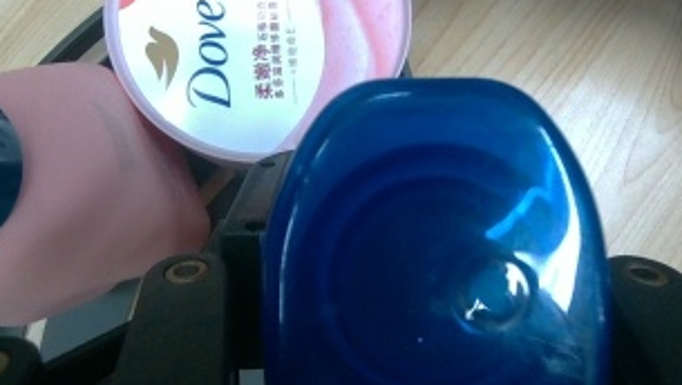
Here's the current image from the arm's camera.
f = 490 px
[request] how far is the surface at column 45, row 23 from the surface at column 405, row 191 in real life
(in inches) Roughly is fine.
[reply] approximately 9 in
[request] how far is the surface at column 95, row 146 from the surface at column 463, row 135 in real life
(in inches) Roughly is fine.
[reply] approximately 4 in
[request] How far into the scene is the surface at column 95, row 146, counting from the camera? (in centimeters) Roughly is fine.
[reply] approximately 12 cm
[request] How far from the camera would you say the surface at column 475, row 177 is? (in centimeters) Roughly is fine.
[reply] approximately 7 cm
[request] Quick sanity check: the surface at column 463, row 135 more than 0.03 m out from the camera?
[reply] yes
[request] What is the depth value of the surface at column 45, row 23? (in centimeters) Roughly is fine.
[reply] approximately 22 cm
